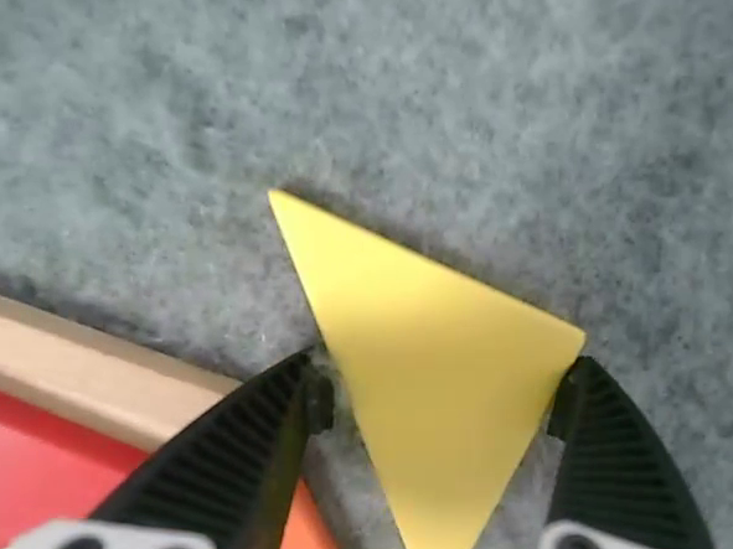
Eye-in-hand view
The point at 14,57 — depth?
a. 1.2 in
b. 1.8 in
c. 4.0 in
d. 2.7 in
c
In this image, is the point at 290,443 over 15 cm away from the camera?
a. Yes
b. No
b
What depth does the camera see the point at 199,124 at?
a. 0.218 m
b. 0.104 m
b
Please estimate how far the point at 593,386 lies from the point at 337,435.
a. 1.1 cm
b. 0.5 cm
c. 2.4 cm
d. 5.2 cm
d
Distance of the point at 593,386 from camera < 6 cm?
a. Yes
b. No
b
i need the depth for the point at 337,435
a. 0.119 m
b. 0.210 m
a
